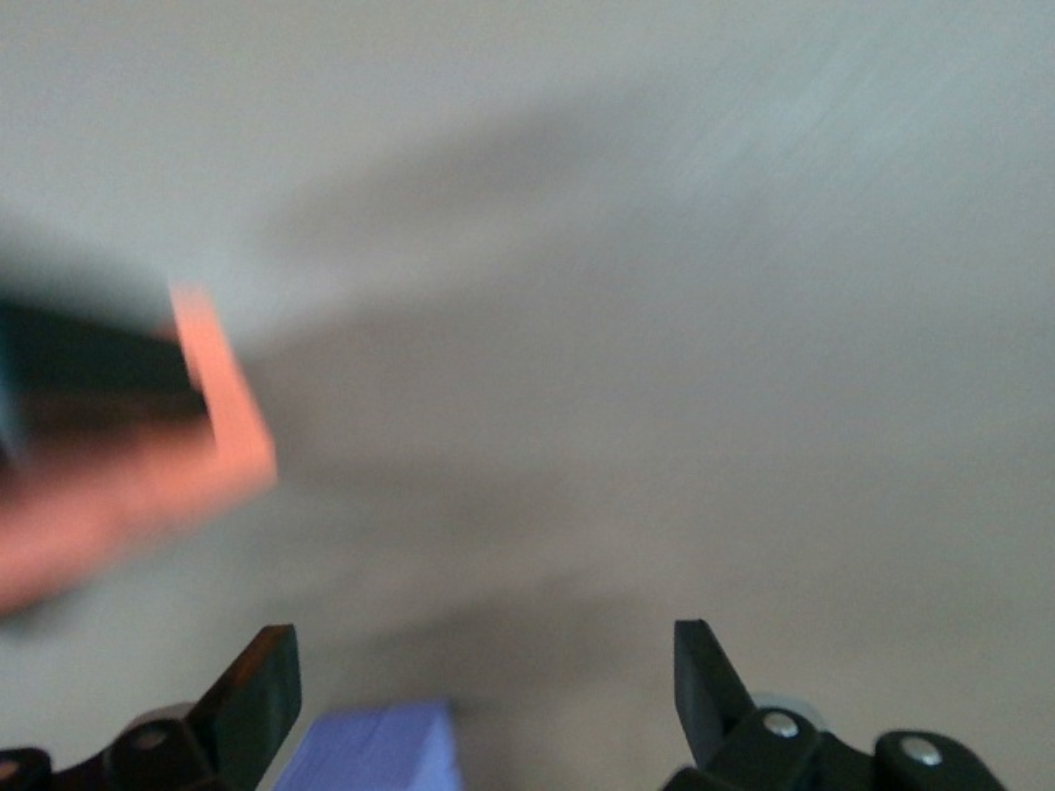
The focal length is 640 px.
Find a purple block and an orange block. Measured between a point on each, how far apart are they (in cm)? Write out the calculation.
Purple block: at (398, 748), depth ~ 25.4 cm
Orange block: at (89, 501), depth ~ 18.2 cm
Difference across the image ~ 13.3 cm
Depth difference = 25.4 - 18.2 = 7.2 cm
Distance = sqrt(difference across the image**2 + depth difference**2) = sqrt(13.3**2 + 7.2**2) = 15.1 cm
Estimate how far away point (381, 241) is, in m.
0.259
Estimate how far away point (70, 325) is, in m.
0.150
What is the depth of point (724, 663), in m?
0.126
